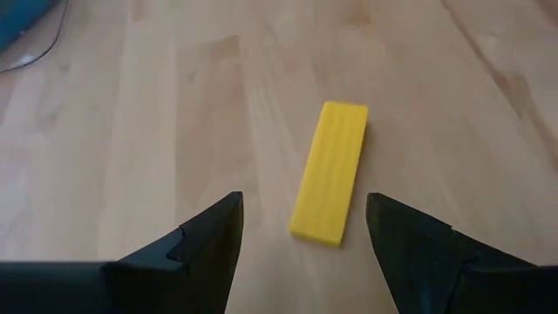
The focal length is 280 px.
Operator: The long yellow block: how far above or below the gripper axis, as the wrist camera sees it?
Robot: Up: 5 millimeters
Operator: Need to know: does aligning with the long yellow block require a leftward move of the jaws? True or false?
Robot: False
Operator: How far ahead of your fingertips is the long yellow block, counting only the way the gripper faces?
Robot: 29 millimeters
